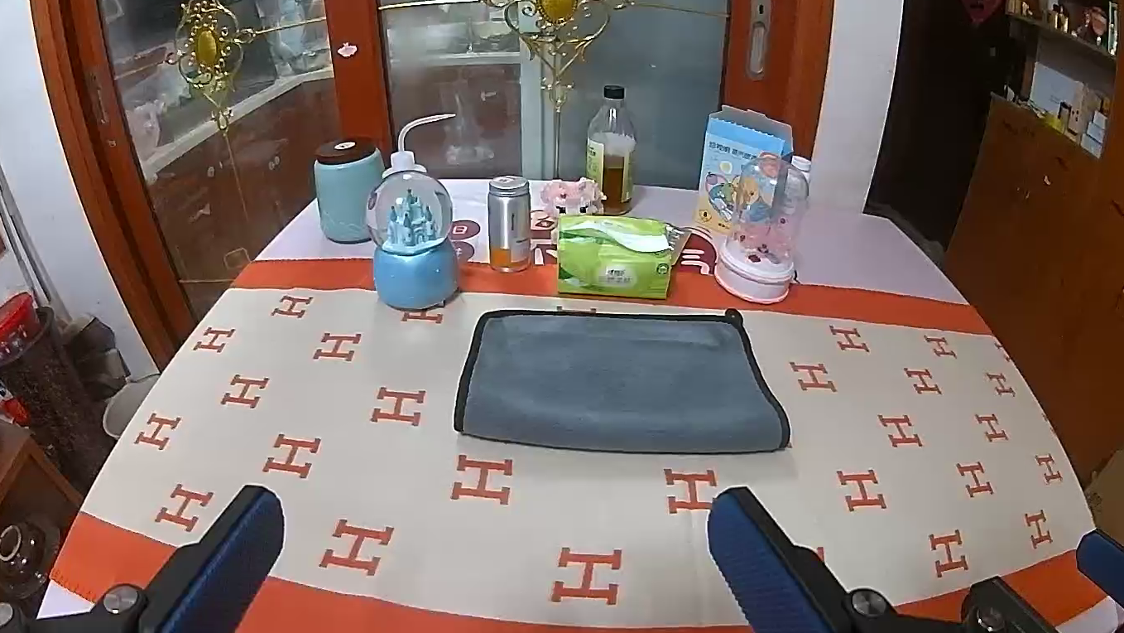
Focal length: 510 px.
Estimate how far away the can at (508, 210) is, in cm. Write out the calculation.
True span ≈ 12.0 cm
Endpoints: (507, 176), (511, 272)
Span in the image = √((511 - 507)² + (272 - 176)²) = 96 px
Distance from the camera = focal length · true span / span in the image = 510 · 12.0 / 96 = 63.8 cm
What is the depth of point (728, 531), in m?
0.098
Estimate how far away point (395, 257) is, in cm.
55.3
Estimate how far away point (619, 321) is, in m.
0.547
